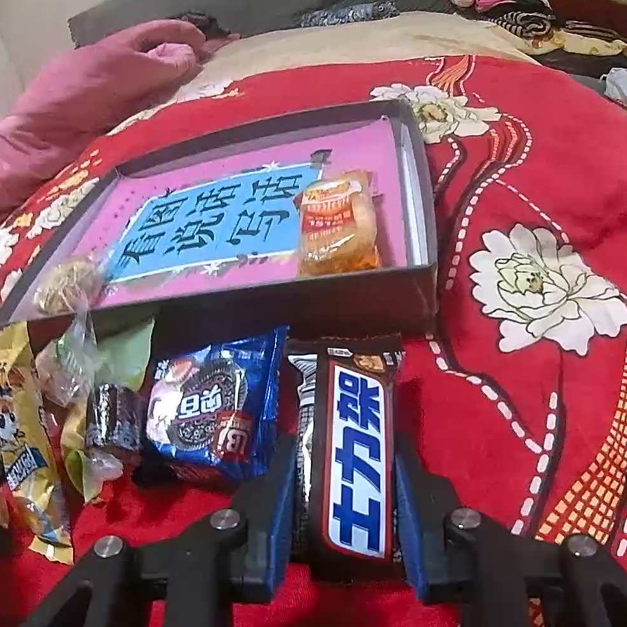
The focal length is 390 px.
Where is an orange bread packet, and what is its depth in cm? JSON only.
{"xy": [339, 225], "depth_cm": 17.4}
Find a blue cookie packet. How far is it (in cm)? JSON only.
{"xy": [212, 409], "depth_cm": 14.4}
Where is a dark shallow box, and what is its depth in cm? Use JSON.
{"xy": [288, 301], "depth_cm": 15.7}
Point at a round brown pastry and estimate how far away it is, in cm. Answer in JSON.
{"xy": [66, 285], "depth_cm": 20.0}
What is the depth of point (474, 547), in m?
0.07
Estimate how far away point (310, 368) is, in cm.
11.9
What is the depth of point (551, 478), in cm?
11.7
